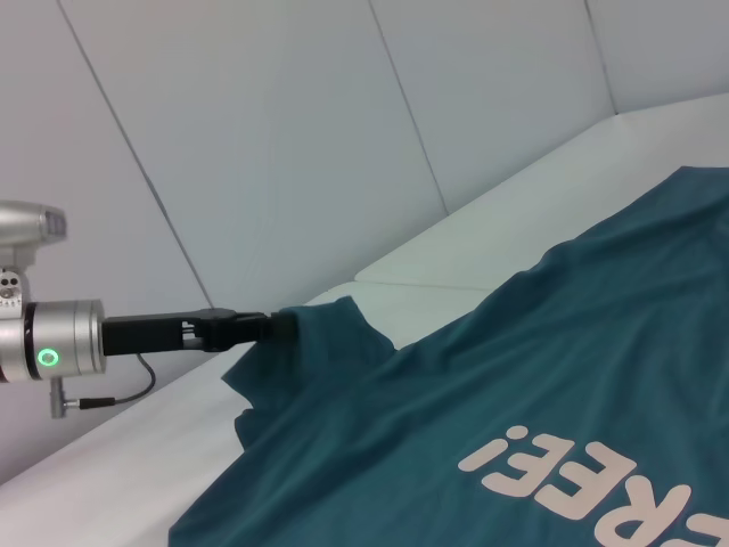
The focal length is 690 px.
Quick one: depth of point (678,147)? 34.0 inches.
Of the two, point (562,357) and point (694,164), which one is farther back? Point (694,164).
Is point (386,22) farther from the camera than point (598,47)? Answer yes or no. No.
What's the camera depth reading for point (464,498)? 15.6 inches.
How far is point (562,357) away from point (598,47)? 32.5 inches.
